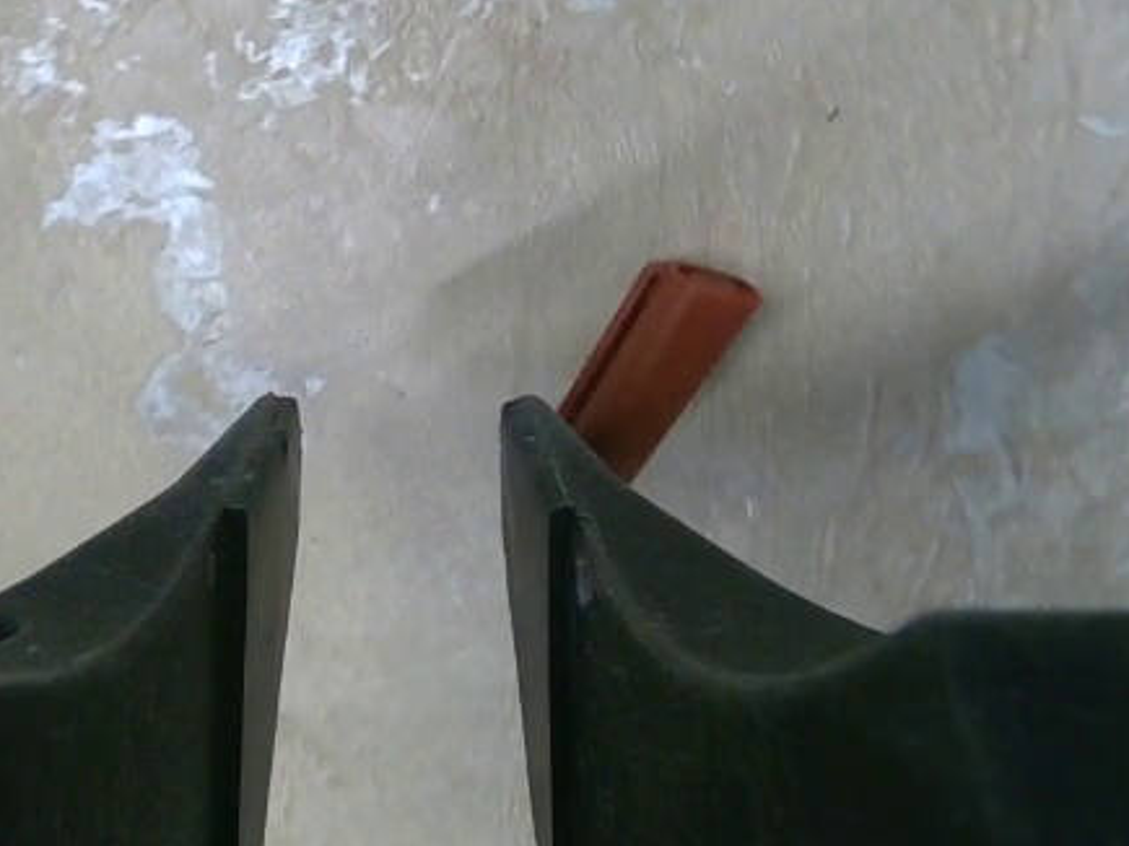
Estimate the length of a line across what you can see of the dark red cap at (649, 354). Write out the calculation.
True span ≈ 1.5 cm
Edge pixels: (609, 325), (699, 391)
Span in the image = √((699 - 609)² + (391 - 325)²) = 112 px
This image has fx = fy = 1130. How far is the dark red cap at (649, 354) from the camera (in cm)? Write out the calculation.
Depth = focal length · true span / span in the image = 1130 · 1.5 / 112 = 15.1 cm
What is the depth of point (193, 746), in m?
0.07
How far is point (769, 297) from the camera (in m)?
0.15
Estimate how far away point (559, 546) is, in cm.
9.5
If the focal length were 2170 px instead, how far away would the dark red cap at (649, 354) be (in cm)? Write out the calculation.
Depth = focal length · true span / span in the image = 2170 · 1.5 / 112 = 29.1 cm
